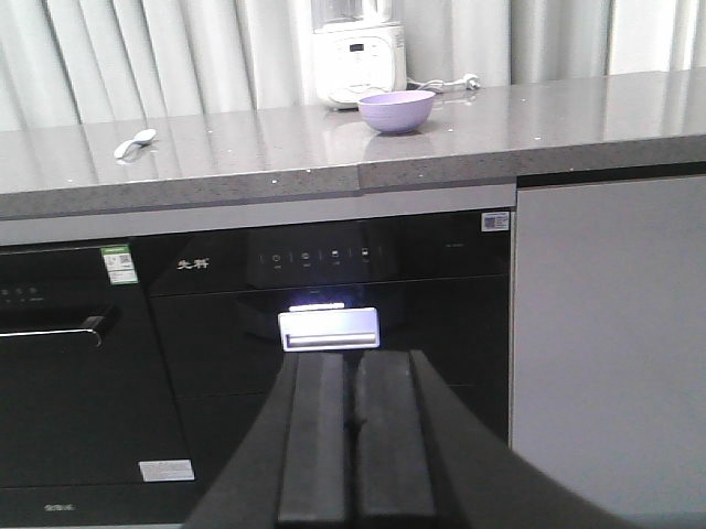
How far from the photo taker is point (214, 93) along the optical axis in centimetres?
142.9

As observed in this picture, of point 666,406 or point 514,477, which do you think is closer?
point 514,477

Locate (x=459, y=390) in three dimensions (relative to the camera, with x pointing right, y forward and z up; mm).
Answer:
(181, 949, -249)

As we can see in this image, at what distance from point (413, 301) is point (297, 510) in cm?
82.7

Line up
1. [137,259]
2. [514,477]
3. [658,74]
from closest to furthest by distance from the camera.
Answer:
1. [514,477]
2. [137,259]
3. [658,74]

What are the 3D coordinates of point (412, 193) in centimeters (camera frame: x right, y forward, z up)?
(8.6, 81.5, 8.0)

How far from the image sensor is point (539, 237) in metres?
0.83

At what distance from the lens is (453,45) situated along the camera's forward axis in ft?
4.41

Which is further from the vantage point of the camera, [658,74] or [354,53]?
[658,74]

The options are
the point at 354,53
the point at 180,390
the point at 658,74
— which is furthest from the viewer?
the point at 658,74

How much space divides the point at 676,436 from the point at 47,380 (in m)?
1.10

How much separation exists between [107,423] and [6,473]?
0.25 meters

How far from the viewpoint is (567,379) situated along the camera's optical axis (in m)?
0.92

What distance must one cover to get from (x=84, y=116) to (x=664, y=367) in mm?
1450

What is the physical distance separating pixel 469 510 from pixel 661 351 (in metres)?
0.96

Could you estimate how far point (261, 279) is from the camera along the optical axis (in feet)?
2.92

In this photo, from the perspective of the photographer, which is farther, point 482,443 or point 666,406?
point 666,406

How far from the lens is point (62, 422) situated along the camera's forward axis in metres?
1.01

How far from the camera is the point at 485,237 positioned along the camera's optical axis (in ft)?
2.74

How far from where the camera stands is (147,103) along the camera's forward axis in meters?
1.43

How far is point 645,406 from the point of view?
0.93m

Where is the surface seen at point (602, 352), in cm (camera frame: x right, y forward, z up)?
(40.2, 89.4, -17.1)

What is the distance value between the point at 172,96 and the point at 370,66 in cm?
55.9
